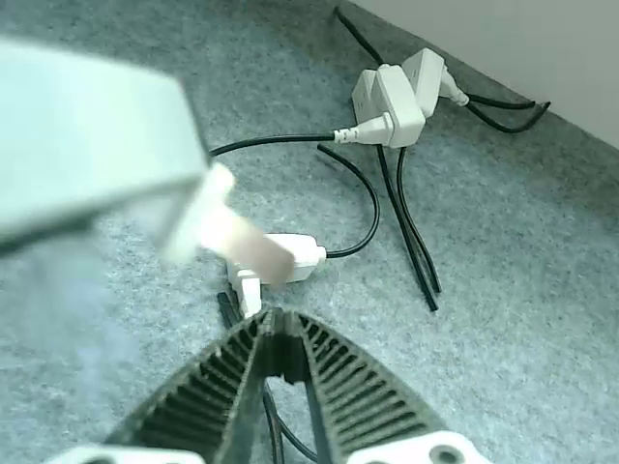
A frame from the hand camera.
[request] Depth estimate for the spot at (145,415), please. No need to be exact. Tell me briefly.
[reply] I'd say 3 inches.
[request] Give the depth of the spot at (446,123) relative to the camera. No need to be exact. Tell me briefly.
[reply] I'd say 15 inches.
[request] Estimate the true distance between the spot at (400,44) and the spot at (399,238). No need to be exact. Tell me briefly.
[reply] About 8 inches.
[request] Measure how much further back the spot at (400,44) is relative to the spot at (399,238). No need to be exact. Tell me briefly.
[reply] The gap is 4 inches.
